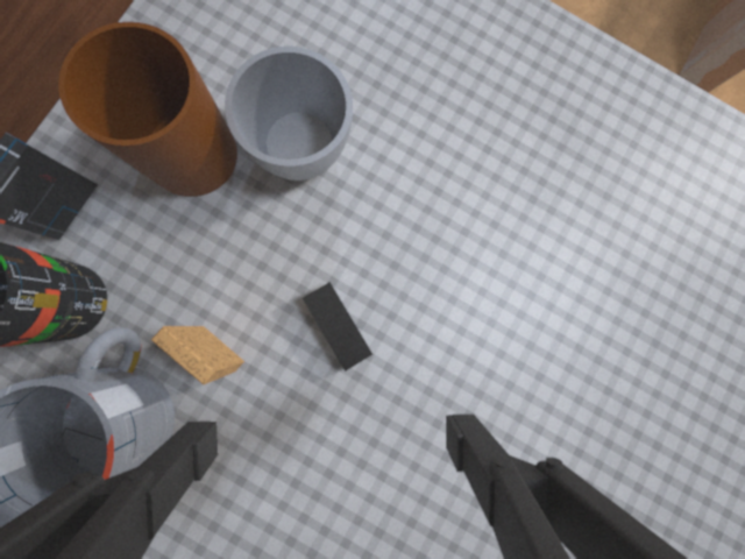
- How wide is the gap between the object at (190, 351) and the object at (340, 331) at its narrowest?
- approx. 6.0 cm
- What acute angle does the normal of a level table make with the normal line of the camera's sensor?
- approx. 7°
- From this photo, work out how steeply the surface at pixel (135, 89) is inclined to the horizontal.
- approx. 89°
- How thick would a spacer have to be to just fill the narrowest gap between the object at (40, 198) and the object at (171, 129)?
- approx. 3.7 cm
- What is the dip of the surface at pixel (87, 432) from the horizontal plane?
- approx. 0°
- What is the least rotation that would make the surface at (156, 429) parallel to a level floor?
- approx. 89°
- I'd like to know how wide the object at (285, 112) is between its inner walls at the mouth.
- approx. 7.3 cm
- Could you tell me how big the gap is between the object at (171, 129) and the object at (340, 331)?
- approx. 10.8 cm
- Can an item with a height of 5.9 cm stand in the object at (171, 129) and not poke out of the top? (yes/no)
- yes
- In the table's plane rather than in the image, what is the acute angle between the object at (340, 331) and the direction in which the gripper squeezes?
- approx. 60°
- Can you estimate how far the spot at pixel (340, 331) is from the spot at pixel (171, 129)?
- approx. 16.2 cm
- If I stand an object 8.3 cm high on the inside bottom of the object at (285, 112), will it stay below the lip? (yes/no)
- no
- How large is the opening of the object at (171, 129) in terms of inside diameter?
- approx. 6.6 cm
